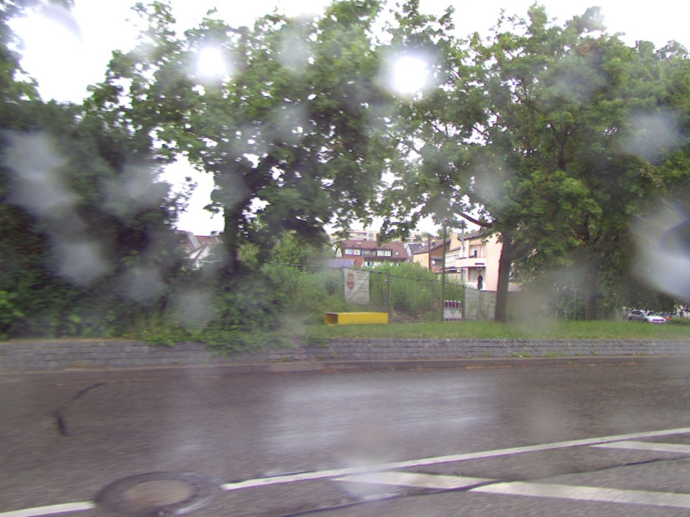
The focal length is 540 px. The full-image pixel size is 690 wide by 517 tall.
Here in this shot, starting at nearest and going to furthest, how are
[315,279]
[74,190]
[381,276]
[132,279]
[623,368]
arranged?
[74,190]
[132,279]
[623,368]
[315,279]
[381,276]

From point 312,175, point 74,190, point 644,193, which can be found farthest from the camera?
point 644,193

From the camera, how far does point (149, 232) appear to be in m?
8.53

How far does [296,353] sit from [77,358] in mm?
3189

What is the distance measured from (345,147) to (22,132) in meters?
5.83

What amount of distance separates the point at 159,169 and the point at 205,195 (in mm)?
936

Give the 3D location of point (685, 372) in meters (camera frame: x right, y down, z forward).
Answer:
(5.73, 1.86, 9.54)

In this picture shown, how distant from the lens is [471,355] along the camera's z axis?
32.1 ft

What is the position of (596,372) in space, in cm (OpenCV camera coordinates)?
(413, 181, 922)

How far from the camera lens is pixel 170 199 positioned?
9136mm

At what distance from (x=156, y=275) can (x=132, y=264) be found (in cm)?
63

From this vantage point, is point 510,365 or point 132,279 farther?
point 510,365

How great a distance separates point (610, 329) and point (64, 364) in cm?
1136

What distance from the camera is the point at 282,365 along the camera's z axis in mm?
8101

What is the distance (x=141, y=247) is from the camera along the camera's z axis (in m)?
8.57

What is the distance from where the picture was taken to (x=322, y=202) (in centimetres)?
838

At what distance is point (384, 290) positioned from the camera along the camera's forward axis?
25.3 m

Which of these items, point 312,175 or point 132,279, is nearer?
point 132,279

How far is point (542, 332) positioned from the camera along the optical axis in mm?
11335

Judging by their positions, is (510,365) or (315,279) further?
(315,279)

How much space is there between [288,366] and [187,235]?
3.03 meters

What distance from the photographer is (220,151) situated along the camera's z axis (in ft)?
26.8

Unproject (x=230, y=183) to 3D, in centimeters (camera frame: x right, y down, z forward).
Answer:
(-182, -115, 858)
